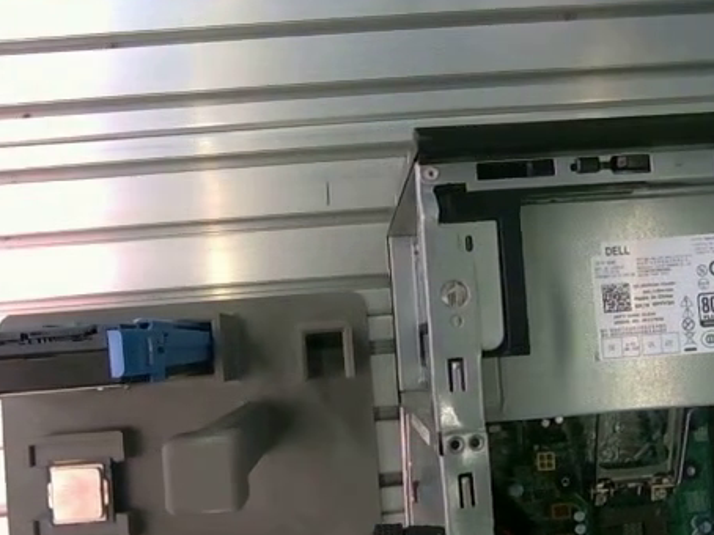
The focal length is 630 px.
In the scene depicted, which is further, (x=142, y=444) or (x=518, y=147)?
(x=142, y=444)

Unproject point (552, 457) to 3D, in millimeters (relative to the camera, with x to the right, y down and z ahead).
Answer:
(110, 106, 340)

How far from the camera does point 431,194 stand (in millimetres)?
214

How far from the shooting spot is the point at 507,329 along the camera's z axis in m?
0.21

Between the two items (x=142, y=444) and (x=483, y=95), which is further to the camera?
(x=483, y=95)

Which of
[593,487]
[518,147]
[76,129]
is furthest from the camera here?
[76,129]

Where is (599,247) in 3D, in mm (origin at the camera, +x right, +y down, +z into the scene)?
(87, -7, 222)

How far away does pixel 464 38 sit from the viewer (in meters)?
0.40

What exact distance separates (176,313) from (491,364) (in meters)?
0.22

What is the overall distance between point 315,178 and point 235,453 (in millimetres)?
202

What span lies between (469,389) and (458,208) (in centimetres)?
6.1

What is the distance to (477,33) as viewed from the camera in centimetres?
39.8

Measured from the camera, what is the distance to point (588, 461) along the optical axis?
349mm

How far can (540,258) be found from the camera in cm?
22.1

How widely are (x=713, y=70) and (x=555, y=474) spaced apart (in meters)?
0.27

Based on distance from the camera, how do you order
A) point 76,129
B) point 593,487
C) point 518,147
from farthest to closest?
point 76,129, point 593,487, point 518,147

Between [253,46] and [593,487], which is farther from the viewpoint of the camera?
[253,46]

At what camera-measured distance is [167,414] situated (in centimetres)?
36.1

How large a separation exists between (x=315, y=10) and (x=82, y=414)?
0.28 meters

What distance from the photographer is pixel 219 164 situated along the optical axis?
387mm

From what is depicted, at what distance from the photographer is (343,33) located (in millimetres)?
397

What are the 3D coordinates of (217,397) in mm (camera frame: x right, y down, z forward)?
(-81, 76, 363)

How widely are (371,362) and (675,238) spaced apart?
0.644ft
